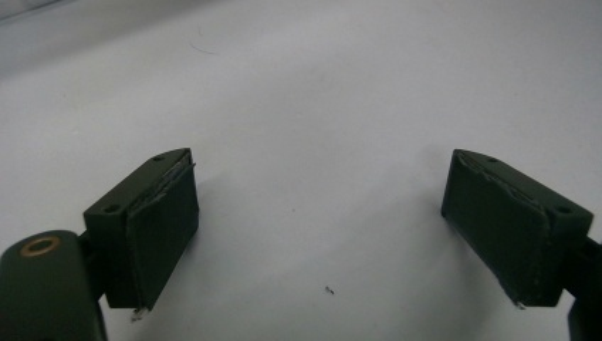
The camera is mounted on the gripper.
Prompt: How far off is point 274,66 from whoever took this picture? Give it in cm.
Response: About 13.1cm.

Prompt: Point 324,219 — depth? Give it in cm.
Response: About 10.4cm.

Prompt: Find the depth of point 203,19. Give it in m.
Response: About 0.142m.

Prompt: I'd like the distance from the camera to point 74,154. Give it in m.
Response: About 0.112m.

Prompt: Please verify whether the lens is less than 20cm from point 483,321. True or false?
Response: True.

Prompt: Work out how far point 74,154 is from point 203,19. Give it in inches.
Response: About 3.2in.

